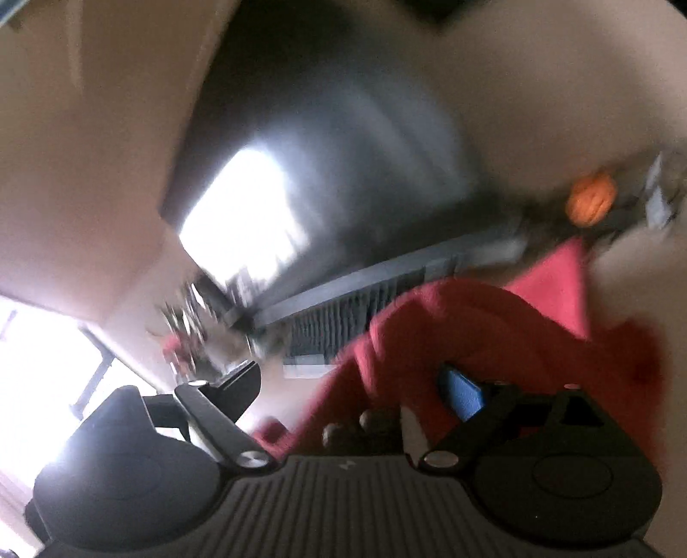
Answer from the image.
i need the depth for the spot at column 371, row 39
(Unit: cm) 22.4
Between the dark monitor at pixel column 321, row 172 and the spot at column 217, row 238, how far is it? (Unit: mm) 338
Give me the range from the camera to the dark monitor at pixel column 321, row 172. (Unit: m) 0.372
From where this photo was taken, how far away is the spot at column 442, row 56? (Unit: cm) 29.1
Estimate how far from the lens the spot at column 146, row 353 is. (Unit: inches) 42.5
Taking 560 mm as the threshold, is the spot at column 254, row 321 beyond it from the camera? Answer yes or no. Yes.
